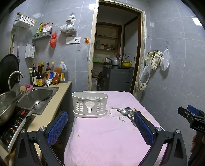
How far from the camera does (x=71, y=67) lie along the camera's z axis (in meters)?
0.903

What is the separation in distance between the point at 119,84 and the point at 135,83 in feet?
1.416

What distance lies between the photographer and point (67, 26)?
2.155ft

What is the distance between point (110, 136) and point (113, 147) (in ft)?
0.193

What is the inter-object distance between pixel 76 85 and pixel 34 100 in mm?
559

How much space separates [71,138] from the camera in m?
0.267

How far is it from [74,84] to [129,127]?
828 mm

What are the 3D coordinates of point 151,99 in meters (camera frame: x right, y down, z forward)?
(0.690, 0.210, 0.954)

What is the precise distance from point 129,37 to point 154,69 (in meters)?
1.146

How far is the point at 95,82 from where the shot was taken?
77.67 inches

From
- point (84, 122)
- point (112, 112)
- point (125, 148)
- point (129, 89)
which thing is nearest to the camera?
point (125, 148)

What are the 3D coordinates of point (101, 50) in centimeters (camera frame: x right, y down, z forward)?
(-3.7, -93.4, 215.6)

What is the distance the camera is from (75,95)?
1.354 ft

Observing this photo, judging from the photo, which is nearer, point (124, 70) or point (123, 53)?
point (124, 70)

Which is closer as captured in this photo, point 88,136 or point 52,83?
point 88,136

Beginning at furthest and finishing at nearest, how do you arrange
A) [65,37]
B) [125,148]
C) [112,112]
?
[65,37] > [112,112] > [125,148]

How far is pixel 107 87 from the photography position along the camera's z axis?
156.7cm

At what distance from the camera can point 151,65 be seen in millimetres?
874

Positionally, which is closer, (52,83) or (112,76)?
(52,83)

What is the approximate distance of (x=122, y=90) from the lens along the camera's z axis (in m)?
1.578

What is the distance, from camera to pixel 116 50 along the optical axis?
2.166m

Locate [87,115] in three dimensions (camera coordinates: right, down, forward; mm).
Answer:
(-81, 172, 399)

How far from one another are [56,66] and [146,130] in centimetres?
103.2
